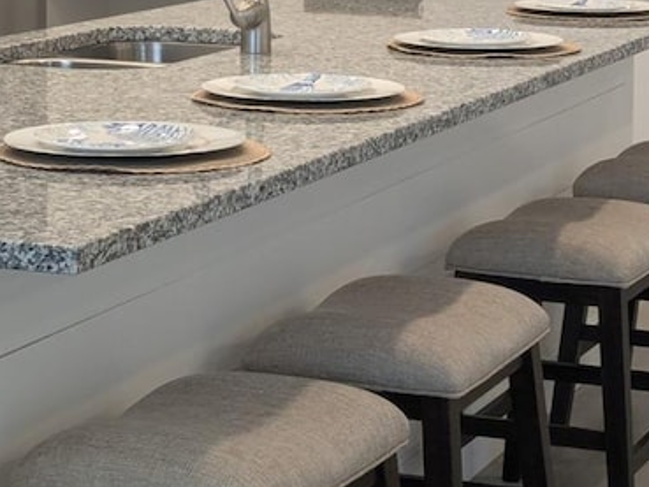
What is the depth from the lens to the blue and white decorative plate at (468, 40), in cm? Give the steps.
Edges: (392, 41), (563, 41)
Physical span across the view ≈ 29.2 cm
Span in pixels = 563 - 392 = 171 px
Focal length ≈ 1920 px
Distance from the camera = focal length * physical span / span in pixels = 1920 * 29.2 / 171 = 327.9 cm
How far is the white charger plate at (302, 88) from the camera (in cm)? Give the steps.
Edges: (200, 88), (405, 88)
Physical span across the view ≈ 28.7 cm
Span in pixels = 405 - 200 = 205 px
Distance from the camera = focal length * physical span / span in pixels = 1920 * 28.7 / 205 = 268.8 cm
